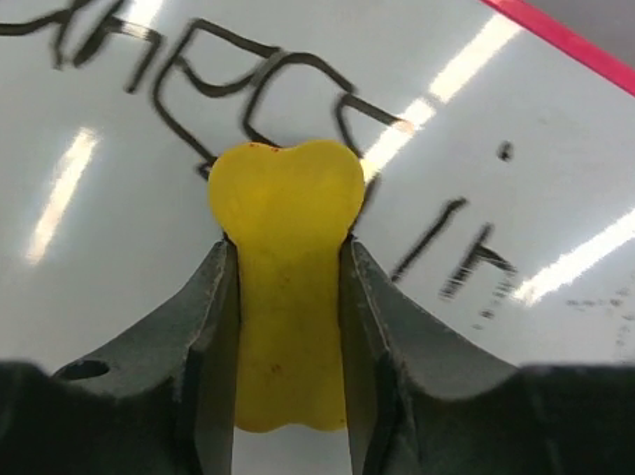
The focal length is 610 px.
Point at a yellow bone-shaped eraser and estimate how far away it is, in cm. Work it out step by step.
Pixel: (283, 192)
Edge pixels: (285, 148), (291, 421)
Apparent size = sqrt((291 - 285)^2 + (421 - 148)^2) = 273 px
True size ≈ 6.4 cm
Depth = focal length * true size / apparent size = 610 * 6.4 / 273 = 14.3 cm
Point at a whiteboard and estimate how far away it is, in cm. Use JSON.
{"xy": [16, 24], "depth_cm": 13.8}
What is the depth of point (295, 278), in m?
0.14
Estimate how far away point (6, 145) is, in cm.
14.4
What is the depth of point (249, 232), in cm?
13.7
